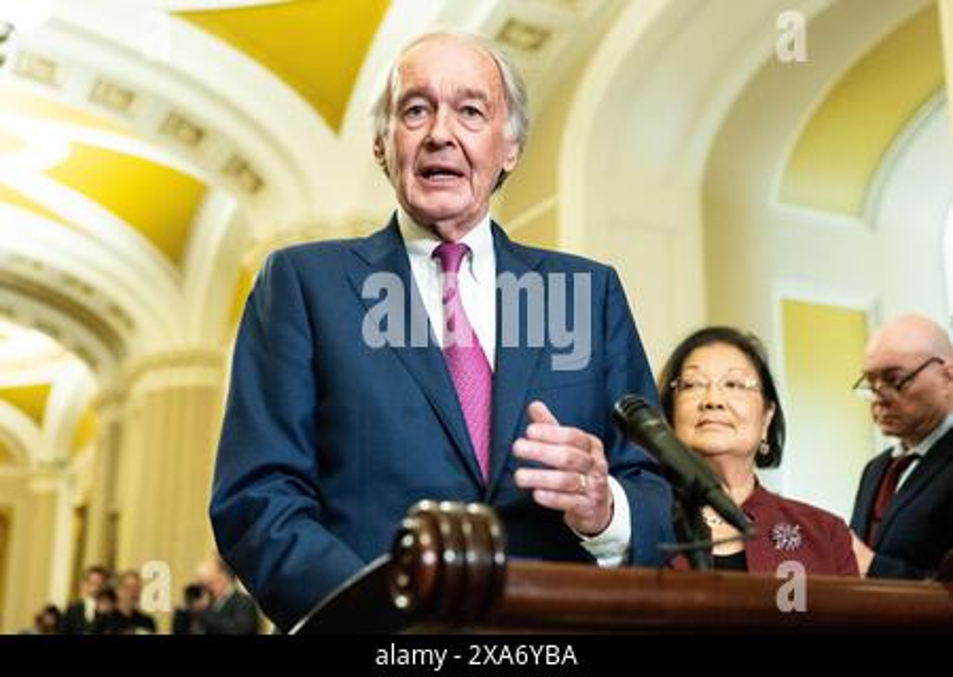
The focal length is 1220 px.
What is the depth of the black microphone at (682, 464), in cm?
129.1
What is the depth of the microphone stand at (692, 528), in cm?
130.6
